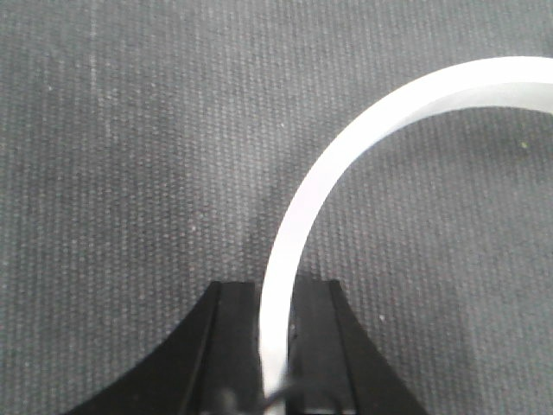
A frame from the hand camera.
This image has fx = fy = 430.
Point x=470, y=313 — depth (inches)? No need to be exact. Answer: 5in
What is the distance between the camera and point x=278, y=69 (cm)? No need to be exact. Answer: 14cm
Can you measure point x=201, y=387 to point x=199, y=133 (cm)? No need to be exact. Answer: 8cm
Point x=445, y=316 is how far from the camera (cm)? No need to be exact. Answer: 13cm
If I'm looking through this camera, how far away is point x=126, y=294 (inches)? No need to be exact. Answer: 5in
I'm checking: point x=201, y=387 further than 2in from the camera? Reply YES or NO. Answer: YES
